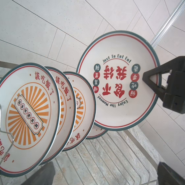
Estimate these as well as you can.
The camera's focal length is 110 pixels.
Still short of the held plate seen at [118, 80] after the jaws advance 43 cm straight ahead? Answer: No
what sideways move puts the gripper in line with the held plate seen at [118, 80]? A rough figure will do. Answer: 3 cm to the right, roughly.
